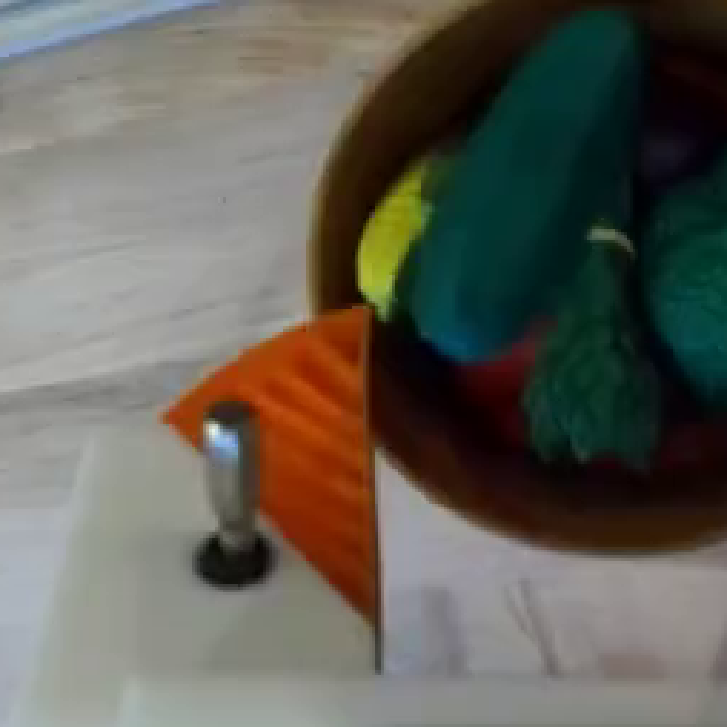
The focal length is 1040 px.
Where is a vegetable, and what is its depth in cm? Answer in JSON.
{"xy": [528, 184], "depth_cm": 24.1}
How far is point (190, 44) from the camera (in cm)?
38.2
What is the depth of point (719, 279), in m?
0.236
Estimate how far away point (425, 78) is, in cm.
27.9
